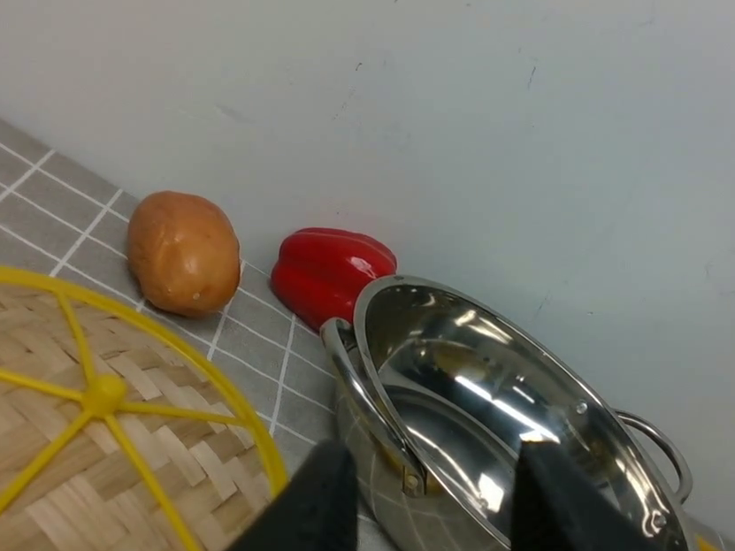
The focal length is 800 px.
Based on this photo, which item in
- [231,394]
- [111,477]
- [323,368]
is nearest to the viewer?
[111,477]

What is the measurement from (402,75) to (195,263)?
19.3 cm

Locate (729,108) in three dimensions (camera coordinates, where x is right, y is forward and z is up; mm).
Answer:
(249, 541, 115)

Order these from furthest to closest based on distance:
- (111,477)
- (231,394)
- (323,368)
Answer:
(323,368) > (231,394) > (111,477)

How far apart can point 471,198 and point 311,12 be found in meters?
0.168

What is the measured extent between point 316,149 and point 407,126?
2.52 inches

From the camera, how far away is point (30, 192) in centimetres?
47.7

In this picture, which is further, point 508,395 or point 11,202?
point 508,395

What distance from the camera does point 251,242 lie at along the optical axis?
22.92 inches

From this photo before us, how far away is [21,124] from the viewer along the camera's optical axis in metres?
0.533

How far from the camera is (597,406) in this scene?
57.7 centimetres

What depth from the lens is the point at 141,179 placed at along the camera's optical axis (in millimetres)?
555

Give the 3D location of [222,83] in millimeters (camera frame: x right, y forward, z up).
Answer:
(-93, 526, 123)

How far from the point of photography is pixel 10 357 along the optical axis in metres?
0.323

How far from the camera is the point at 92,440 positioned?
31.1 cm

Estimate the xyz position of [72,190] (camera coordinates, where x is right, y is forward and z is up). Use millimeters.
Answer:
(-179, 505, 52)

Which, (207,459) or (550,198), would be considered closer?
(207,459)

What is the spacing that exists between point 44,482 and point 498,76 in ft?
1.230

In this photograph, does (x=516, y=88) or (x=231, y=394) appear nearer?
(x=231, y=394)

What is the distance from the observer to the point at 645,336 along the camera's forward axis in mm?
638

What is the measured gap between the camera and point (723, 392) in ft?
2.192

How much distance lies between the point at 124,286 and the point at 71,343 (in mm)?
112

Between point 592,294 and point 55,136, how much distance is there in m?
0.400
